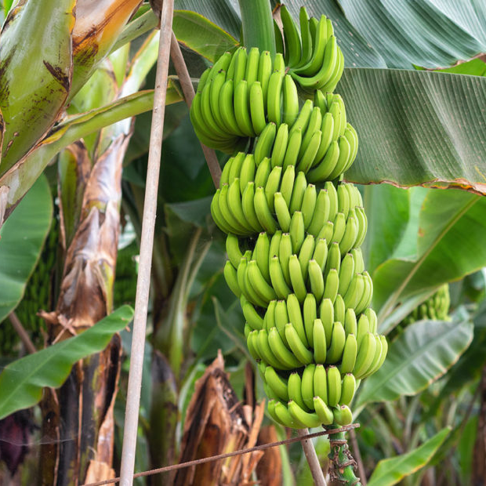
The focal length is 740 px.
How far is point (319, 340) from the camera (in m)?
1.309
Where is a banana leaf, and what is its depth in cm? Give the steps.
Pixel: (417, 360)
Endpoints: (354, 405), (467, 322)
Size in pixels = √((467 - 354)² + (405 - 322)²) = 140 px
Real size ≈ 57.4 cm
Distance from the camera = focal length · real size / size in pixels = 740 · 57.4 / 140 = 303.4 cm
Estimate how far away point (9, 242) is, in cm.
234.9
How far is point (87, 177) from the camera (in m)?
2.229
